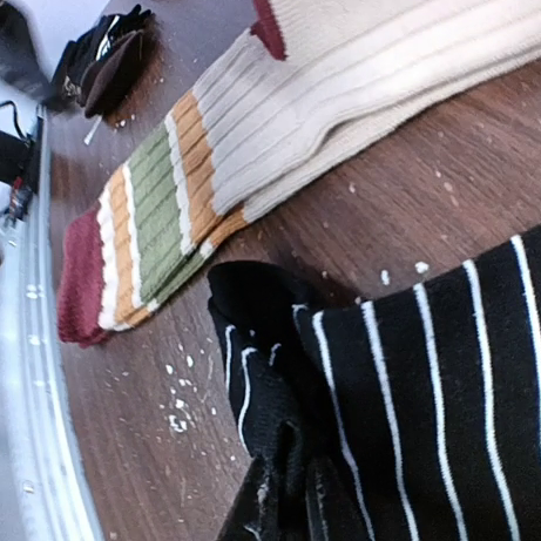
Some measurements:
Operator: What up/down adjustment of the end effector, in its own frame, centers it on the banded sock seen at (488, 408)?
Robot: up: 0.033 metres
